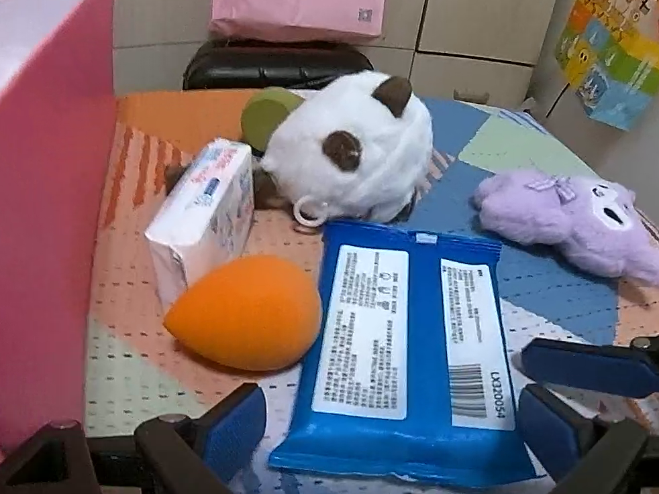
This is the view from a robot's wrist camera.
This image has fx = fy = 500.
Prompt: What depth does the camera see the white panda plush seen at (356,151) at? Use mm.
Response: 212

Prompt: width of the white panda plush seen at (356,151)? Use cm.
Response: 8.1

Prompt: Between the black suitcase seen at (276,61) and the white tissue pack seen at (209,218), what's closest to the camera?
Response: white tissue pack

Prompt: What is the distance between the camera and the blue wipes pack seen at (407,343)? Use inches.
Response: 7.1

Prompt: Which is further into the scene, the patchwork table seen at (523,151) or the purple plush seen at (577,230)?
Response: patchwork table

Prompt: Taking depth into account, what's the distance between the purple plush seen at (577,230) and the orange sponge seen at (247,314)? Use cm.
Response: 17.1

